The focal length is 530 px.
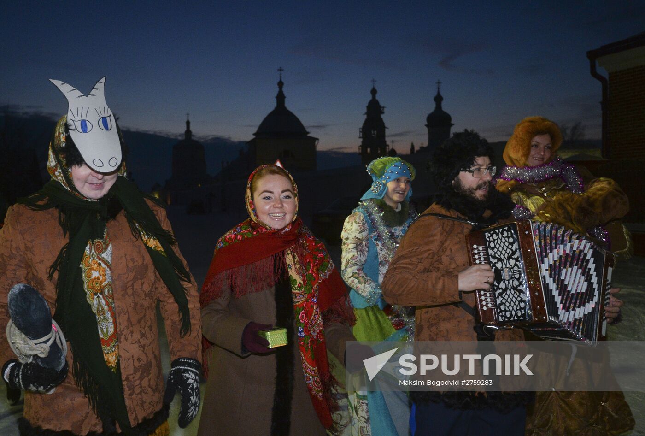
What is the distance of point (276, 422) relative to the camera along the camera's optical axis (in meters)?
2.69

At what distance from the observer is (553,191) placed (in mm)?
4004

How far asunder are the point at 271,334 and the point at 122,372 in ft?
2.21

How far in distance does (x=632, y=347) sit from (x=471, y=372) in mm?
4536

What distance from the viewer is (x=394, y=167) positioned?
181 inches

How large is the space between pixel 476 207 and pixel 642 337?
16.6 ft

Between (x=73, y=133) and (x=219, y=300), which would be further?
(x=219, y=300)

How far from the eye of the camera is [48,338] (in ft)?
6.44

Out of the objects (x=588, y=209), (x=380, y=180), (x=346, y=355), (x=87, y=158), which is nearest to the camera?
(x=87, y=158)

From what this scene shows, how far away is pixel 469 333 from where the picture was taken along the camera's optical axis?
110 inches

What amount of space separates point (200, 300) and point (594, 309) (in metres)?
2.14

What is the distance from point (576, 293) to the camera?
2811mm

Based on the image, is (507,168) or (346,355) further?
(507,168)

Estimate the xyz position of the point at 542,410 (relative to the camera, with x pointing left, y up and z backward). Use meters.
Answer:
(-1.56, -1.36, -3.72)

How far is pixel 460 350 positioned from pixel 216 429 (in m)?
1.34

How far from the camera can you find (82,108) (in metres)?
2.25

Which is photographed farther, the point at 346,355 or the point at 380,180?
the point at 380,180

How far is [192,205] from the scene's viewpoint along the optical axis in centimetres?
4738

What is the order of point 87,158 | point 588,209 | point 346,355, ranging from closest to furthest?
point 87,158, point 346,355, point 588,209

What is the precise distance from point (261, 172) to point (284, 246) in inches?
17.5

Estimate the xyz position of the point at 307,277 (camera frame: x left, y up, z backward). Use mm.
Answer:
(85, -327, -2908)

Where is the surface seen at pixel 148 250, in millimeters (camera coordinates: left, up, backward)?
(795, -148, -2406)

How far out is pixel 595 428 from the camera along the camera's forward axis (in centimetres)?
369
